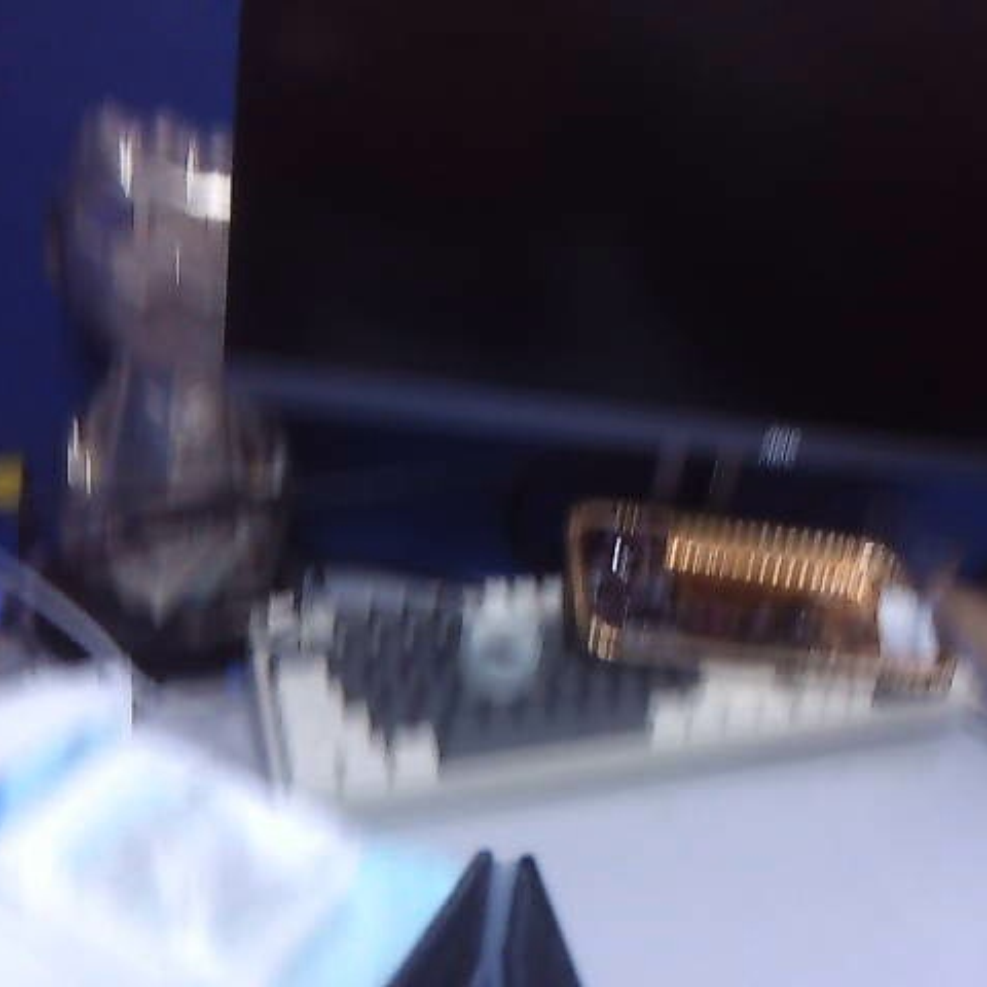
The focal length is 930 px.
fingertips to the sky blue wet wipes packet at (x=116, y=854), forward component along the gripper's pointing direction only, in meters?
0.167
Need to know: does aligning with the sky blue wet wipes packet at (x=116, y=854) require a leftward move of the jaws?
Yes.
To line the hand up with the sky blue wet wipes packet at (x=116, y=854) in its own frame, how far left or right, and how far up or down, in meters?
0.165 to the left, 0.197 down
